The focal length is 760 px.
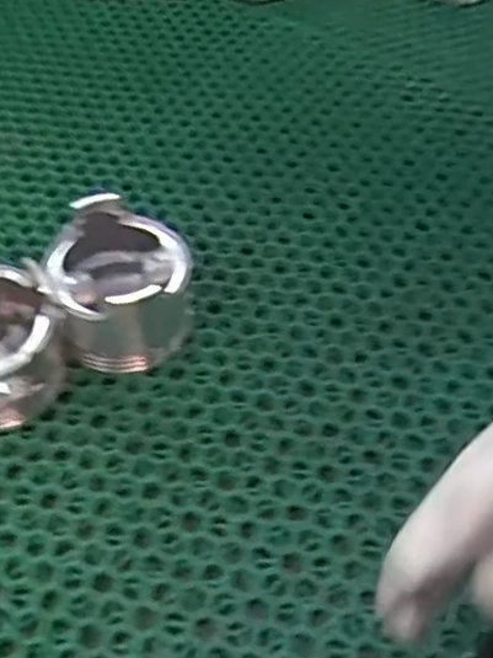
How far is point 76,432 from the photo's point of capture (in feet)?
1.073

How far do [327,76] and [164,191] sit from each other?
0.479 feet

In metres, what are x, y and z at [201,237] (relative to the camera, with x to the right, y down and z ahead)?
(-0.025, -0.048, 0.404)

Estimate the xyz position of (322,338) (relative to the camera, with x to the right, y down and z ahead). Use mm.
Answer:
(36, 5, 367)

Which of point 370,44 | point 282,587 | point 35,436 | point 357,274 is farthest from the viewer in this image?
point 370,44

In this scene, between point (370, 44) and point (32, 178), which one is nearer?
point (32, 178)

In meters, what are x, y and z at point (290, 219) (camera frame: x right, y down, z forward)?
(0.023, -0.058, 0.415)

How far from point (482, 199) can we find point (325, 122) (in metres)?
0.105

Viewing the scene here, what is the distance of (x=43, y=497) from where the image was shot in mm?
307

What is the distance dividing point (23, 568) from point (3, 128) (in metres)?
0.280

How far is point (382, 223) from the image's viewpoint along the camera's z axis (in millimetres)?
418

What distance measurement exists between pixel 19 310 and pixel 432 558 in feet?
0.711

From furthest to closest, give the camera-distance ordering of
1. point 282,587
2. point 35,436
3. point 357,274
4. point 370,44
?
point 370,44 → point 357,274 → point 35,436 → point 282,587

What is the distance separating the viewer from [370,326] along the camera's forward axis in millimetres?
373

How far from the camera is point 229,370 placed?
353 millimetres

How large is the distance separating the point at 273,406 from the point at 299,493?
4.4 centimetres

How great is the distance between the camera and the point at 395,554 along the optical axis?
0.738 ft

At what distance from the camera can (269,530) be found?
305 mm

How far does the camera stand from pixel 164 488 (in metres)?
0.313

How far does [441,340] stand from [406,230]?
0.074 m

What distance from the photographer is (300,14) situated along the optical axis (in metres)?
0.549

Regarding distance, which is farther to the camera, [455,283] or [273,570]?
[455,283]

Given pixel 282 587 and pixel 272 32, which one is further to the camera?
pixel 272 32
